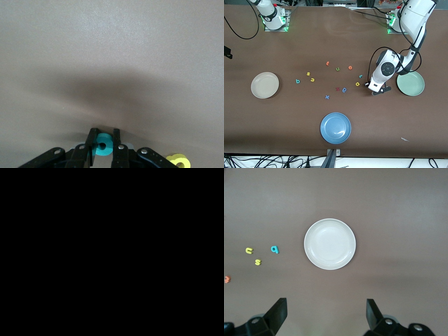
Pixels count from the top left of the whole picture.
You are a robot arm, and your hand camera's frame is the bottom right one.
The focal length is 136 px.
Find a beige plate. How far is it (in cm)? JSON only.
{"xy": [329, 243], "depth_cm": 54.0}
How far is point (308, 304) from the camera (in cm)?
60.1
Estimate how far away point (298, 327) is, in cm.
62.5
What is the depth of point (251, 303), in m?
0.608
